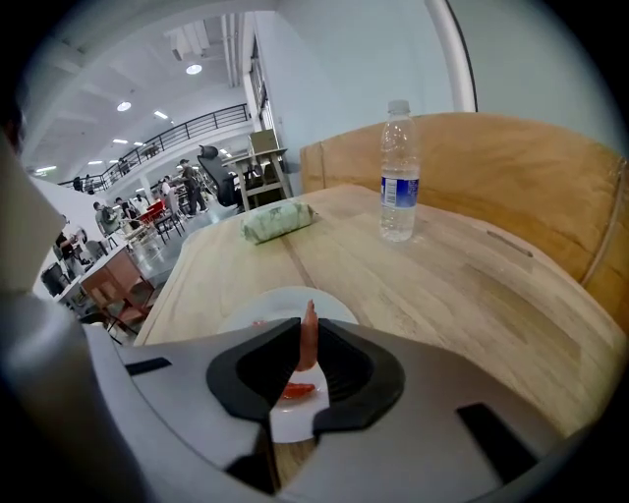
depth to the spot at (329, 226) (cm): 35.4
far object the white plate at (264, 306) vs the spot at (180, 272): spot at (180, 272)
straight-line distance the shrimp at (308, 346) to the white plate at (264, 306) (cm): 9.6
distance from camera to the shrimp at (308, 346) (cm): 9.7
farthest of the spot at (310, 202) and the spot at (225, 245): spot at (310, 202)
